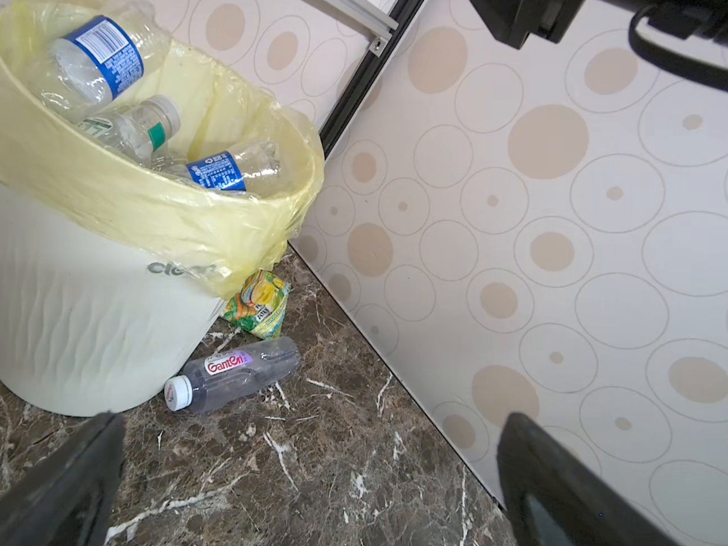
What horizontal direction, left or right, takes the bottle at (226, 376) to the white ribbed bin at (96, 320) in this picture?
left
Would getting the green-yellow snack packet to the white ribbed bin at (96, 320) involve moving it closer to the camera or farther from the camera?
closer
relative to the white ribbed bin at (96, 320), is the green-yellow snack packet left or right in the picture?
right
In comparison to the white ribbed bin at (96, 320), how is the bottle placed relative to the camera: farther or closer?
farther
